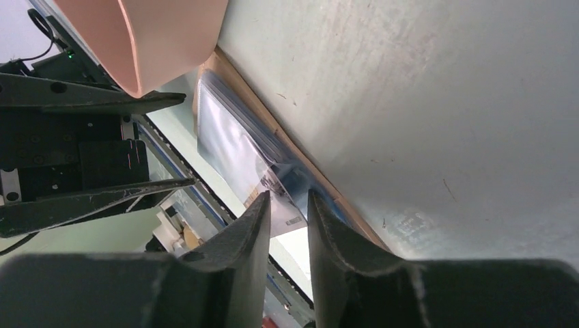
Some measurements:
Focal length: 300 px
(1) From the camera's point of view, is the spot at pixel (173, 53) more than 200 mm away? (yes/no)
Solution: no
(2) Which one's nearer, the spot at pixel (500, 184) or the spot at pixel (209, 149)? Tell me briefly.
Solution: The spot at pixel (500, 184) is closer to the camera.
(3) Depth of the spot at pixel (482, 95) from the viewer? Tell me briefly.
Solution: Around 66 mm.
